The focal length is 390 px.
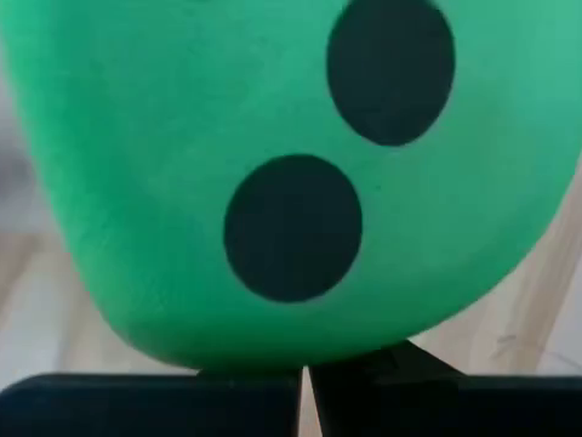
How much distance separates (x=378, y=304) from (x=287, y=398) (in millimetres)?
33

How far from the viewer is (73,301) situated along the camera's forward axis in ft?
0.357

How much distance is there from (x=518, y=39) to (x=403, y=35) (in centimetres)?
1.7

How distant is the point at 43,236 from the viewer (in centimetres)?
10.2

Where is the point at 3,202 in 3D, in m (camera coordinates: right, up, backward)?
(-0.075, 0.004, -0.097)

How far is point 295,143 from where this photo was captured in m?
0.056

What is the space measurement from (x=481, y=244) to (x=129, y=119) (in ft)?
0.186

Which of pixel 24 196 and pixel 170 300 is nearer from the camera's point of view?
pixel 170 300

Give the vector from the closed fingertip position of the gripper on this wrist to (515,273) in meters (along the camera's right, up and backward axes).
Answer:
(0.097, -0.005, -0.071)

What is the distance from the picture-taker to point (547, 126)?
0.063 meters

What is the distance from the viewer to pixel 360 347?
6.5 cm

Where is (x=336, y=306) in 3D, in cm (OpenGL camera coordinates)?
(0.7, -1.4, -6.3)

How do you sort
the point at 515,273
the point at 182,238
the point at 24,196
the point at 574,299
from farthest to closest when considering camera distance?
the point at 574,299 → the point at 515,273 → the point at 24,196 → the point at 182,238

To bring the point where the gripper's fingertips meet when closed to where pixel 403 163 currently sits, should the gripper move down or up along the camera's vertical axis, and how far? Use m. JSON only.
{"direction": "up", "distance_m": 0.028}

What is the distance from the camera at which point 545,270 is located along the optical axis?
189 millimetres

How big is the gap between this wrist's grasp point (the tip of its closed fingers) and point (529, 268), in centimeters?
12.9

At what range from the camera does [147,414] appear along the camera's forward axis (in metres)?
0.034

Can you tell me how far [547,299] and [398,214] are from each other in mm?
174

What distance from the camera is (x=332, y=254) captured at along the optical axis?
60 millimetres

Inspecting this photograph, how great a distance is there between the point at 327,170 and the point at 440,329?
138mm

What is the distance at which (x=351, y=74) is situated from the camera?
0.181ft

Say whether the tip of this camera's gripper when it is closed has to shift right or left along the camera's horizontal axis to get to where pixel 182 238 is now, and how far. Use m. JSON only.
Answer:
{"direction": "left", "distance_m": 0.019}

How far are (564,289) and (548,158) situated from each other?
0.548 ft

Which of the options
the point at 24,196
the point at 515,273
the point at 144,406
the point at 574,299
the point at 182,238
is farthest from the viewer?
the point at 574,299

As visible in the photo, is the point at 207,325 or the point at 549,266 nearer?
the point at 207,325

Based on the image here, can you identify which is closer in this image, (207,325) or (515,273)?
(207,325)

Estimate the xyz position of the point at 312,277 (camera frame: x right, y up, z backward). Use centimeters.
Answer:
(0.3, -0.9, -6.1)
